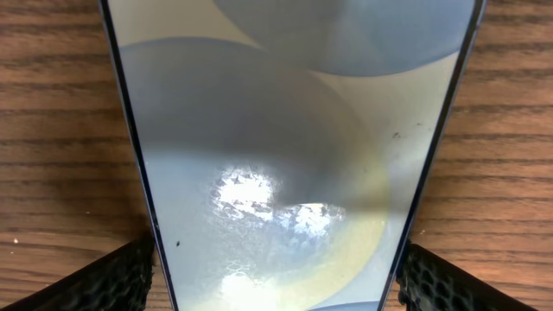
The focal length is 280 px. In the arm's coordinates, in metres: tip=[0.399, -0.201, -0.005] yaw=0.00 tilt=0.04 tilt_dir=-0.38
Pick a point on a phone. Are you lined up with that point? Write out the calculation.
Phone: at (289, 93)
Where the gripper would land: (274, 255)
Error right in the picture ≈ 0.003 m
Error up in the picture ≈ 0.057 m
Picture right, in the arm's axes = (cos(yaw), sin(yaw)) = (cos(0.00), sin(0.00)) = (1.000, 0.000)
Picture up, in the arm's axes = (-sin(yaw), cos(yaw)) = (0.000, 1.000)
Move = error right · picture right + error up · picture up = 0.003 · (1.000, 0.000) + 0.057 · (0.000, 1.000) = (0.003, 0.057) m
Goal = tip + move = (0.399, -0.201) + (0.003, 0.057) = (0.402, -0.144) m
Length of the move = √(0.003² + 0.057²) = 0.057 m
Lined up (within 0.02 m)? 0.057 ≥ 0.02, so no
